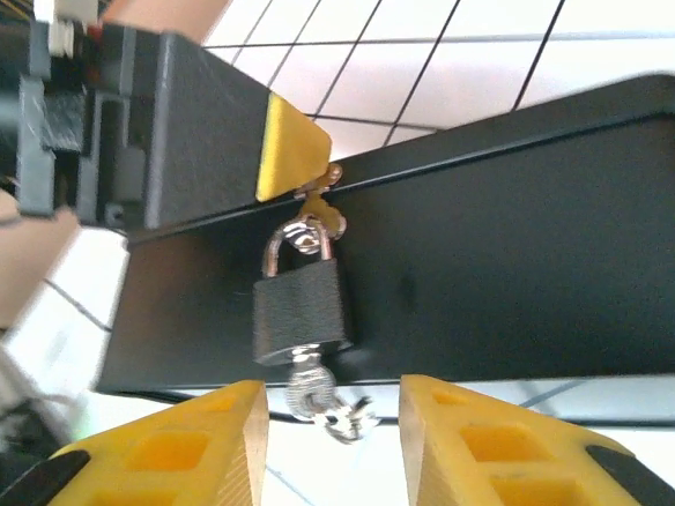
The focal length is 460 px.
Q: How much farther forward along the gripper's pointing direction is the key seen at column 312, row 386 than the fingertips? Give it in cm. Tell me briefly.
A: Looks like 3.3 centimeters.
Q: what's the forward distance to the black padlock seen at column 301, row 311 from the fingertips along the gripper's pointing direction
Give it in cm. Tell me briefly.
A: 5.2 centimeters.
Q: sideways offset the key seen at column 312, row 386 vs gripper
Give it in cm. Tell me briefly.
A: Best guess: 0.5 centimeters to the left.
Q: The painted box seen at column 506, row 217 sideways from the fingers: how far? Give it in cm. Tell me briefly.
A: 5.2 centimeters to the right, approximately.
Q: Depth to the painted box seen at column 506, row 217, please. Give it in cm. Tell me briefly.
A: 13.4 centimeters.
Q: What vertical jog, in the gripper's frame, puts the fingertips in line with the painted box seen at column 506, row 217? Give it in cm. Tell me briefly.
A: Approximately 1.7 centimeters up.
